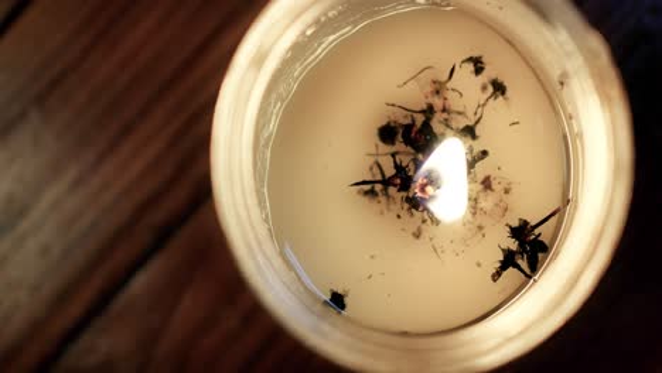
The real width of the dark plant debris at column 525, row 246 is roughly 0.9 centimetres.
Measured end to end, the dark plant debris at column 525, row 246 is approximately 2.1 centimetres.
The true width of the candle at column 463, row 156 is 6.5 centimetres.
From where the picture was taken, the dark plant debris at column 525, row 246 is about 20.7 centimetres away.
